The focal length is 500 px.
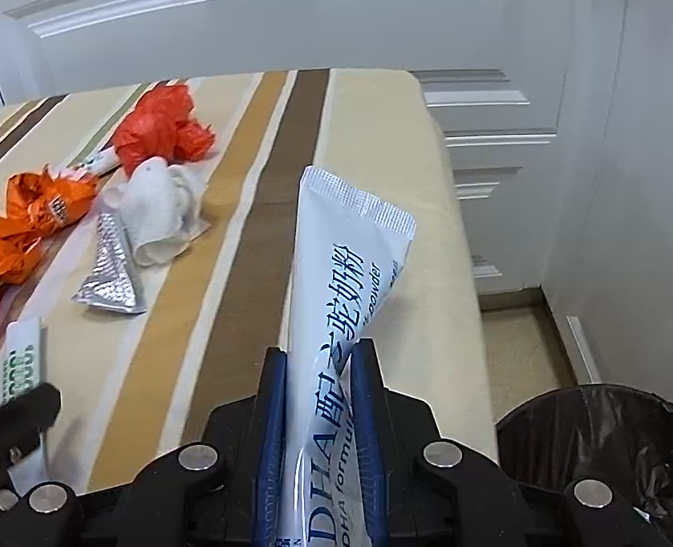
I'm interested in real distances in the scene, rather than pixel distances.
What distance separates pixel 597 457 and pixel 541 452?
2.34 inches

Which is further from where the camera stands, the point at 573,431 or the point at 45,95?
the point at 45,95

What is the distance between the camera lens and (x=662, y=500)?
0.370 metres

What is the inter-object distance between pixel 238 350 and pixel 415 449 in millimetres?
121

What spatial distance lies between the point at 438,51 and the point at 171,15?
1.056ft

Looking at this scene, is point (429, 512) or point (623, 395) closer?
point (429, 512)

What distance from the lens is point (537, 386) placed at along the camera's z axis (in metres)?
0.800

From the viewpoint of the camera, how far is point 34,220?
0.238 metres

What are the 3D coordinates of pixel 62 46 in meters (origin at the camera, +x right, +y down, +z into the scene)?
(-0.344, -0.282, 0.501)

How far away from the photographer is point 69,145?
0.351m

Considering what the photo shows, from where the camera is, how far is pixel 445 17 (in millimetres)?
512

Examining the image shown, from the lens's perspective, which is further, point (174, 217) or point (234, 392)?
point (174, 217)

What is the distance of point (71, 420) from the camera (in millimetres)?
169

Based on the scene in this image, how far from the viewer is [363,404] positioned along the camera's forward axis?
0.097 meters

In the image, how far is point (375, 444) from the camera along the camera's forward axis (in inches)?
3.34

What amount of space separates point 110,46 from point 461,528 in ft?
2.027

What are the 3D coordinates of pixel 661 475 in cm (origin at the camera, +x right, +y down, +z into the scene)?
(32.0, 20.4, 37.9)
